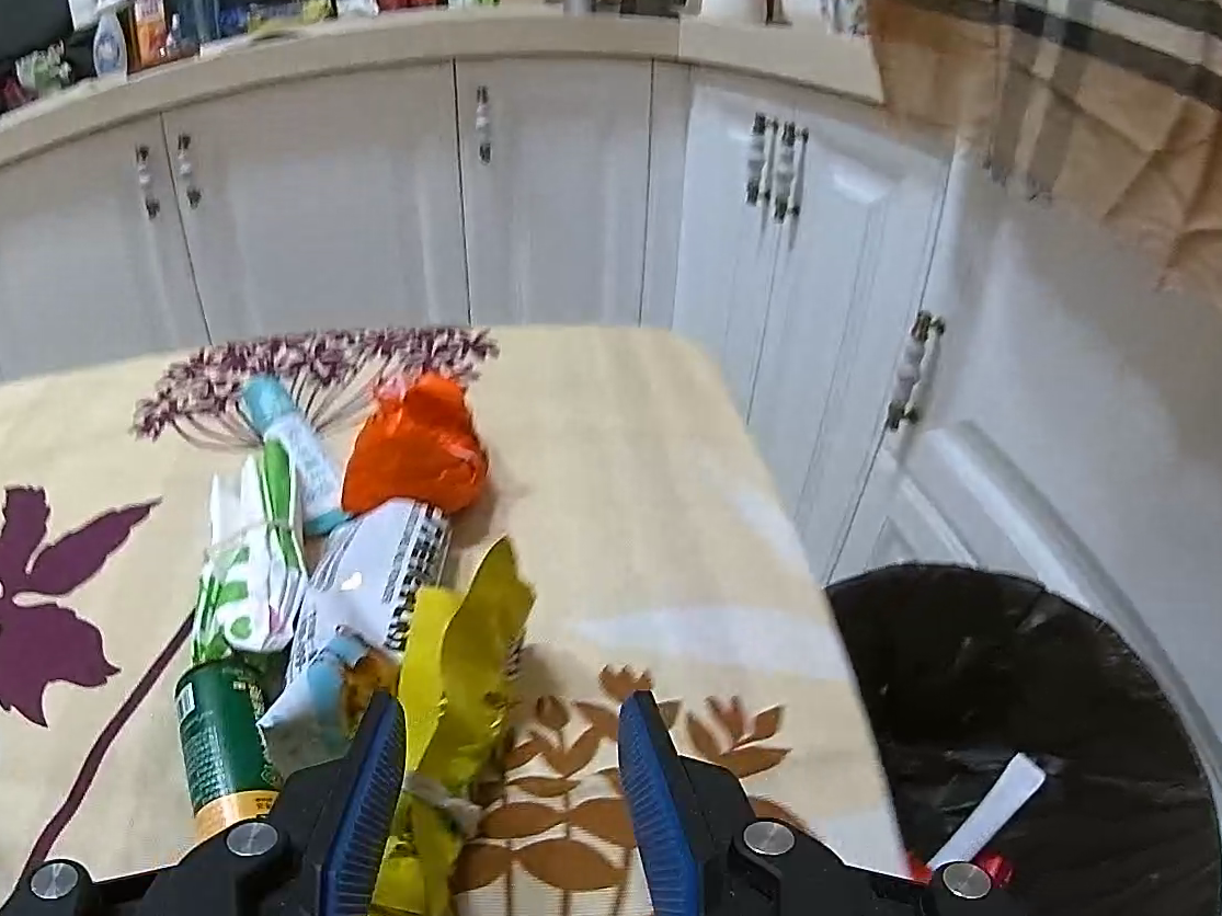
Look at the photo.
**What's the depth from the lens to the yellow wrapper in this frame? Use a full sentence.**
The camera sees the yellow wrapper at a depth of 0.139 metres.

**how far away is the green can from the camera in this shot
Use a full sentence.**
Measured from the camera, the green can is 0.124 metres away.

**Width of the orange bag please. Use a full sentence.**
A grasp on the orange bag requires a jaw opening of about 0.037 metres.

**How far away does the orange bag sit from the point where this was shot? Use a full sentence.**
Seen from the camera, the orange bag lies at a depth of 0.190 metres.

